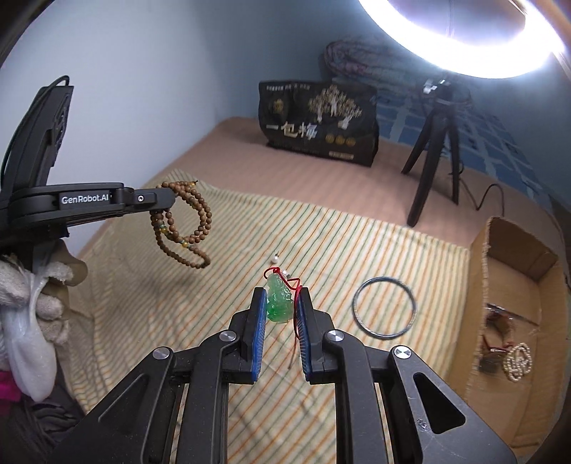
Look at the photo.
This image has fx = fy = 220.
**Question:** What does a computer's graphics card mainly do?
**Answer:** It processes and produces the images shown on the screen.

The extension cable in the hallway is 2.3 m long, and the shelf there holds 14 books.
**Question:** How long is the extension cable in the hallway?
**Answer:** 2.3 m

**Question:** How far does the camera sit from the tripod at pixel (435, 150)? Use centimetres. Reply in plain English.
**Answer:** The distance from the camera to the tripod at pixel (435, 150) is 20.9 centimeters.

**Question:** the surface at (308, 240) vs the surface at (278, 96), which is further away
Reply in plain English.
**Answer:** Of the surface at (308, 240) and the surface at (278, 96), the more remote from the camera is the surface at (278, 96).

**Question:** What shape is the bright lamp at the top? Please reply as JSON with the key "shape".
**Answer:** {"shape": "ring"}

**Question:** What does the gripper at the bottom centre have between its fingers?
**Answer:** A green pendant on a red cord

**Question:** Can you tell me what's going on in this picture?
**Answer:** Two black grippers are handling jewellery over a striped cloth, with a black printed bag, a lit ring light on a tripod and a wooden box nearby.

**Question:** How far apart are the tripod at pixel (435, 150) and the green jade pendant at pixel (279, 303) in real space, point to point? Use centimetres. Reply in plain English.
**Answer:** The segment joining the tripod at pixel (435, 150) and the green jade pendant at pixel (279, 303) has a length of 26.1 centimeters.

